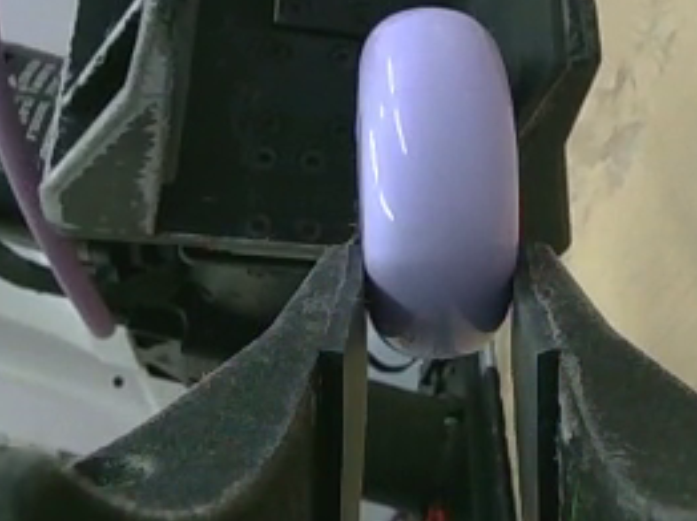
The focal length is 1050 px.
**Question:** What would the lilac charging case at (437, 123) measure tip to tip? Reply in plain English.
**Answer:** I'd say 5 cm.

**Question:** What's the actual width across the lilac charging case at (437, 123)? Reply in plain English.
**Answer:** I'd say 2 cm.

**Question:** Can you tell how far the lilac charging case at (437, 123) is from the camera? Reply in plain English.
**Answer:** The depth is 13 cm.

